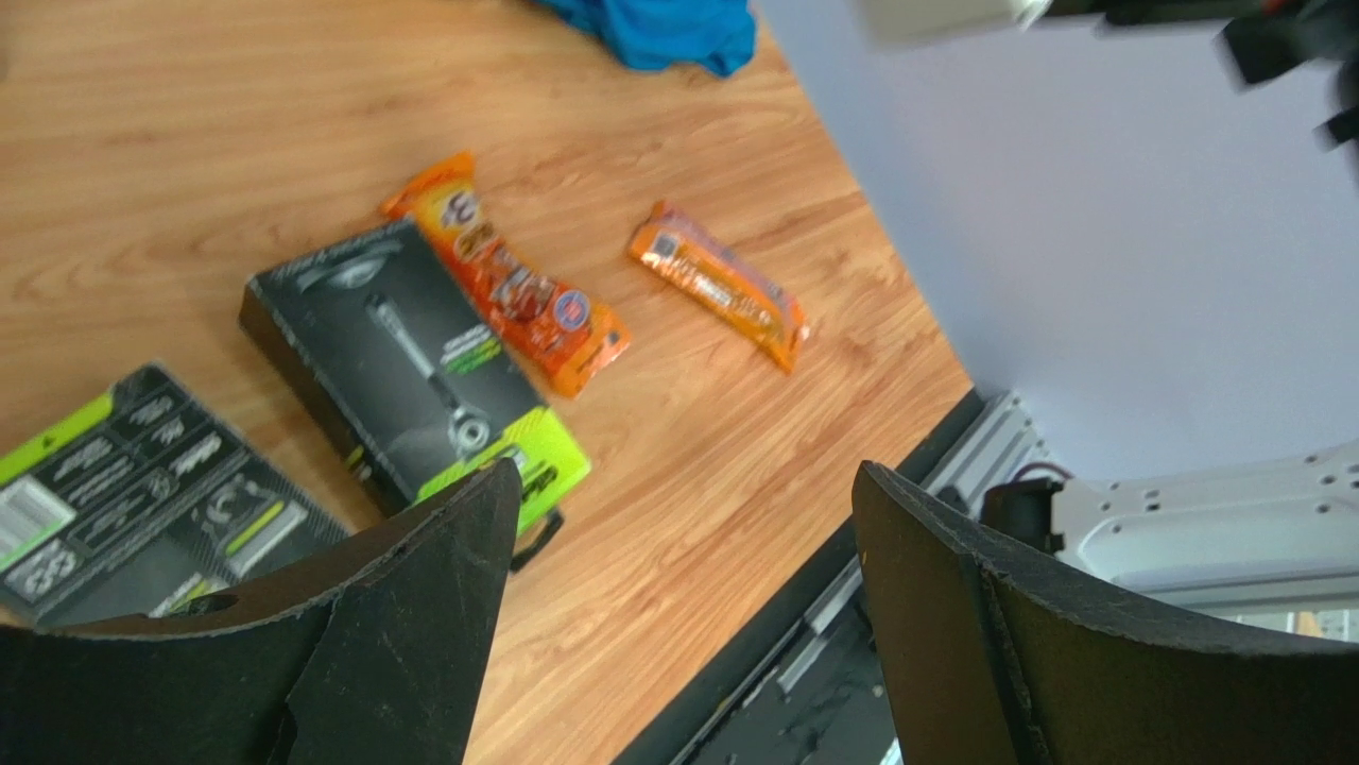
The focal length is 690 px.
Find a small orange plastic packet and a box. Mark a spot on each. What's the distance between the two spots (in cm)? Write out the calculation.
Small orange plastic packet: at (676, 248), depth ≈ 55.7 cm
Box: at (361, 320), depth ≈ 36.0 cm
Gap in the image plane ≈ 17.9 cm
Depth gap = 55.7 - 36.0 = 19.7 cm
Total distance = √(gap in the image plane² + depth gap²) = √(17.9² + 19.7²) = 26.6 cm
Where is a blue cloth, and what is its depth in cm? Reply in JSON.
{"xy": [658, 33], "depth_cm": 61.8}
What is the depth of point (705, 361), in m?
0.56
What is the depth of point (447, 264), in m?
0.44
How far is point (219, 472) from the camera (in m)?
0.30
